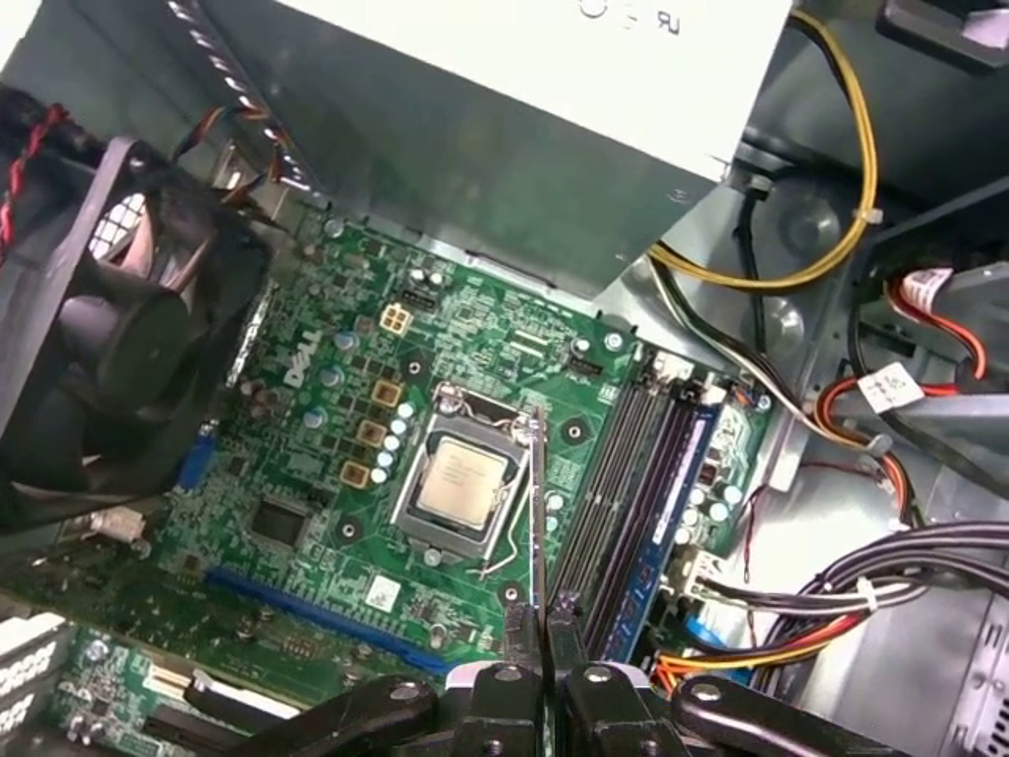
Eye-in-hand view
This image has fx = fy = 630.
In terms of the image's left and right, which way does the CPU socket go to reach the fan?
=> left
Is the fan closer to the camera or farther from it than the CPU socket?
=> closer
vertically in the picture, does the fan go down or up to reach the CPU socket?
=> down
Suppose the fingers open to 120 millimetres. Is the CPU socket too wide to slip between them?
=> no
